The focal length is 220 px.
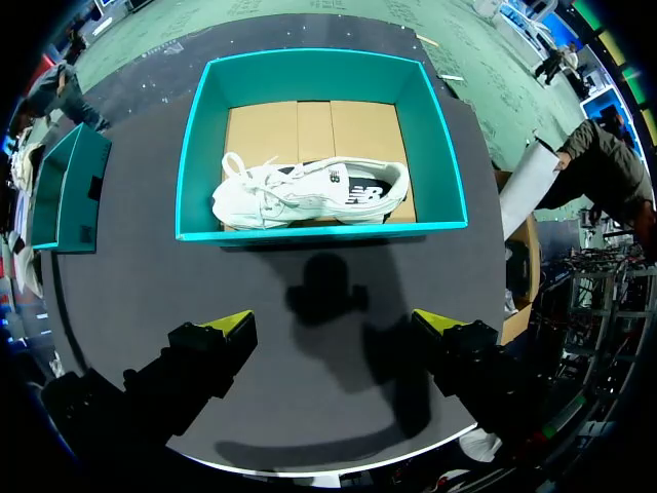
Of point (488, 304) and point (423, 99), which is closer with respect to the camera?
point (423, 99)

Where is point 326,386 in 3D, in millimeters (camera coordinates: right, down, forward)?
(-12, 284, 341)

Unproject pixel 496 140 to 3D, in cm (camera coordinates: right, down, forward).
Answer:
(142.4, -84.2, 136.6)

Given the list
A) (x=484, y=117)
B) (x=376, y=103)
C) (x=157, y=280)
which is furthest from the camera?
(x=484, y=117)

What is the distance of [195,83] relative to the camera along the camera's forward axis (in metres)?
1.050

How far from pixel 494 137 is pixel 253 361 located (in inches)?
85.16

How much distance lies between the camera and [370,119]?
0.391 m

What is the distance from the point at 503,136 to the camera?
1392 mm

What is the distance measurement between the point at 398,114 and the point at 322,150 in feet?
0.618

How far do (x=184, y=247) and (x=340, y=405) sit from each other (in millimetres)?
429

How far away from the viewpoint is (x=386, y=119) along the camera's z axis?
396 mm

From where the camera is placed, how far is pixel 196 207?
0.252 m

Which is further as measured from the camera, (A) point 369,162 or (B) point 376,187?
(B) point 376,187

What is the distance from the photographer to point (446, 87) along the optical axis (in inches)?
53.98

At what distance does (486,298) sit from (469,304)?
57 mm

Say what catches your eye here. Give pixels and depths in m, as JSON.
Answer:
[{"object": "white shoe", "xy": [307, 195], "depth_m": 0.253}]

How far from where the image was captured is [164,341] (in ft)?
1.006

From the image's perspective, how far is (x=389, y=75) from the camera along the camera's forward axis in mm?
311
